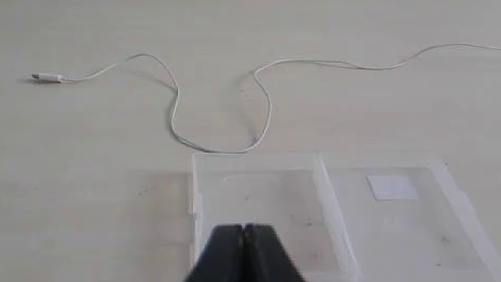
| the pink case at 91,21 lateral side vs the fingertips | not in view |
